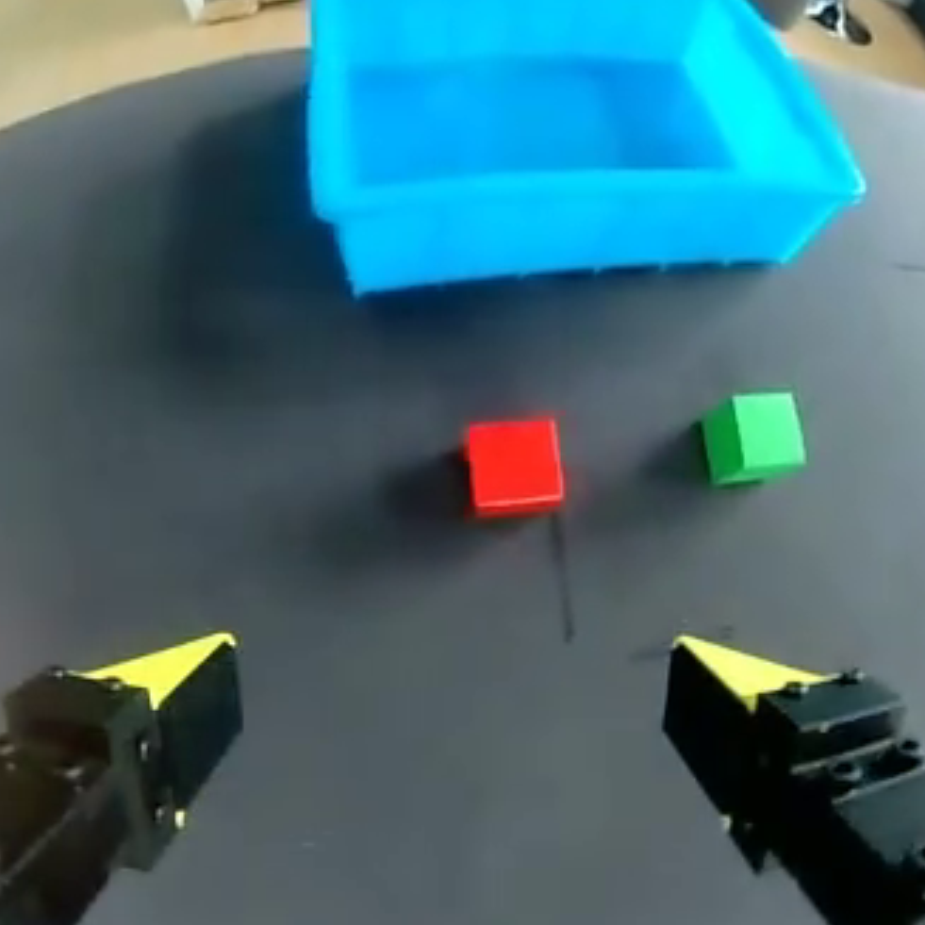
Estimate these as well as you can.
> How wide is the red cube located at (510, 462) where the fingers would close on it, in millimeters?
32mm.
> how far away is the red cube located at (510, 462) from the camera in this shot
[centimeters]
20.2cm.
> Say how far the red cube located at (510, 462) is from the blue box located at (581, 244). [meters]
0.097m.
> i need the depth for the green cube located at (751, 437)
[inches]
8.1in.
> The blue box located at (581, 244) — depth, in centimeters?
23.0cm.
